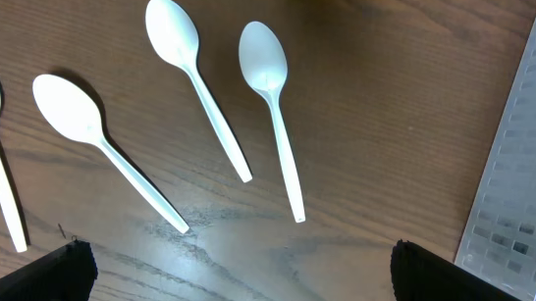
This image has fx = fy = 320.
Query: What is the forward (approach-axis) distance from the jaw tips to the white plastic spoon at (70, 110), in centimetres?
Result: 17.2 cm along the approach axis.
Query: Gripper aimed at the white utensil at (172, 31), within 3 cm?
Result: No
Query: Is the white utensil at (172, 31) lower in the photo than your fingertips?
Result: No.
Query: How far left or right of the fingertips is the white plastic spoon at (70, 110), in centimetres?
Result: 13.6 cm left.
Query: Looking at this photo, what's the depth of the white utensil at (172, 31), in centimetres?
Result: Roughly 25.7 cm from the viewpoint.
